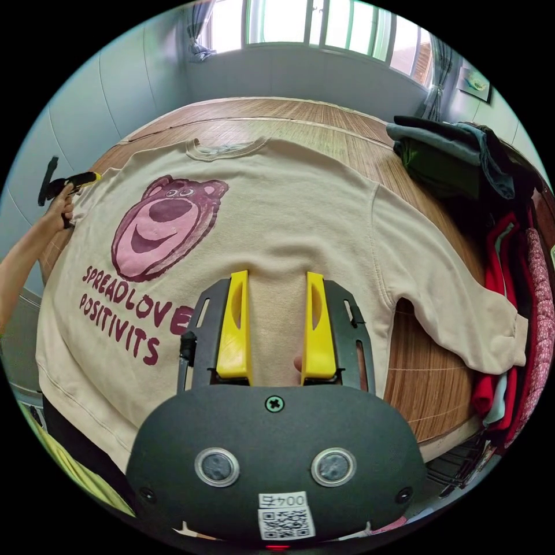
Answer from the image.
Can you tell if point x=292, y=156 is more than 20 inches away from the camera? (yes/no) no
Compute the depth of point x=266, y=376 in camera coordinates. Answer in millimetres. approximately 115 millimetres
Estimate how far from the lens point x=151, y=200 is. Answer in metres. approximately 0.190 metres
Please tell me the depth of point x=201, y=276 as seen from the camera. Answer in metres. approximately 0.146 metres
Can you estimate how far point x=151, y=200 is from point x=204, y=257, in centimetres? approximately 16.9 centimetres
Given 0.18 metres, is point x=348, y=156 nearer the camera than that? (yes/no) no
